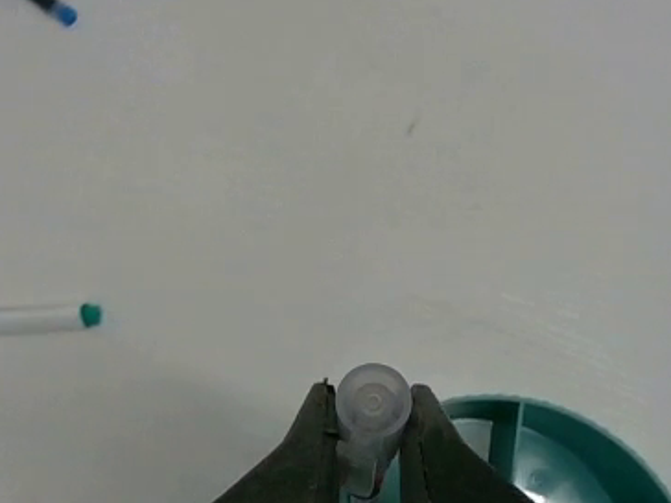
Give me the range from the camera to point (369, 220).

Approx. 38.3 centimetres.

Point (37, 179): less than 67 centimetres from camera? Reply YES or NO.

YES.

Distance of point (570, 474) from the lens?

Approx. 30.6 centimetres.

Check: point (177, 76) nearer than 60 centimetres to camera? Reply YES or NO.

YES.

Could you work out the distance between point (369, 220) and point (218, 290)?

Approx. 8.6 centimetres.

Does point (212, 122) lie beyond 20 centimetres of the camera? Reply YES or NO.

YES.

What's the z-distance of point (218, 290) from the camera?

Approx. 37.7 centimetres.

